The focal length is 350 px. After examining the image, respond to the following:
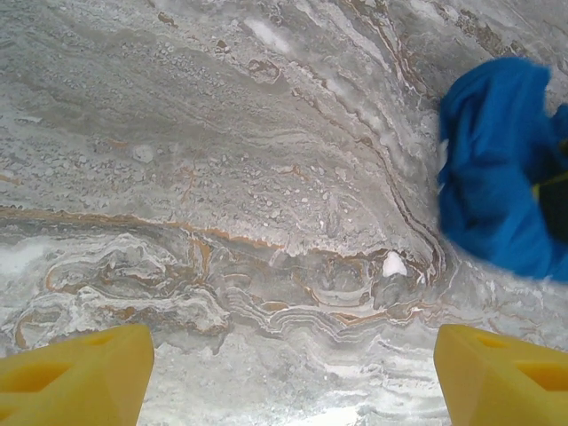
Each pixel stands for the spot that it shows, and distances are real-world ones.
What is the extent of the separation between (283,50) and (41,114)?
147mm

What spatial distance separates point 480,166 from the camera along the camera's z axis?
23.9cm

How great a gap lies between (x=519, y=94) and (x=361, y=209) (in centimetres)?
13.9

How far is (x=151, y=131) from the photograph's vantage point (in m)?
0.191

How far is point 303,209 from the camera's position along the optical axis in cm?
22.3

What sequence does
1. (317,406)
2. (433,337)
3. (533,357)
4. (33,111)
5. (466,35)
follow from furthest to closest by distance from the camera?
(466,35) → (433,337) → (317,406) → (33,111) → (533,357)

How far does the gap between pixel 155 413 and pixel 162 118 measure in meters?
0.156

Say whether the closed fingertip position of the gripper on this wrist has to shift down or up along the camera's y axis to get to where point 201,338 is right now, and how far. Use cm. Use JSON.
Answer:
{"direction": "down", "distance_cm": 3.3}

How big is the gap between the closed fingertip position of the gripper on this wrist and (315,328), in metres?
0.130

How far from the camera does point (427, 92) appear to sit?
0.282m

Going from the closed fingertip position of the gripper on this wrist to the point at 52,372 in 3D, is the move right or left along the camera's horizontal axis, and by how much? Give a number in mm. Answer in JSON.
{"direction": "left", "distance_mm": 51}

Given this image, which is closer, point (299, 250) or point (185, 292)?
point (185, 292)

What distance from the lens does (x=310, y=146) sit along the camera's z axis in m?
0.231

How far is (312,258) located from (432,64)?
0.197m

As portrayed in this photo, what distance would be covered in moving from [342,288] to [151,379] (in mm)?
122

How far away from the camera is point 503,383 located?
6.5 centimetres

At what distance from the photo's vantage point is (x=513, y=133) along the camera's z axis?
0.248 meters

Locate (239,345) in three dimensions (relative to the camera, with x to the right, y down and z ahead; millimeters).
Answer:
(-28, 75, 196)

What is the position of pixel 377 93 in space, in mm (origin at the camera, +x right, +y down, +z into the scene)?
(67, -90, 260)

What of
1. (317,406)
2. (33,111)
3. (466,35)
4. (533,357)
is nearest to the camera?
(533,357)

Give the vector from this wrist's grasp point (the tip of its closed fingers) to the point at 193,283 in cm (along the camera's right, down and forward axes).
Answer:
(-5.3, 0.3, 9.8)

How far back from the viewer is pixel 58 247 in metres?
0.167

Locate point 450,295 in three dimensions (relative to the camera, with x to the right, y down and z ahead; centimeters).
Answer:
(12.4, 6.3, 26.5)

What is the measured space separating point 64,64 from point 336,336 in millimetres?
218

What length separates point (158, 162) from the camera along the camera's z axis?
0.191 m

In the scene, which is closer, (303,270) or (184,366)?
(184,366)

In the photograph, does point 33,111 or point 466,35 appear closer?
point 33,111
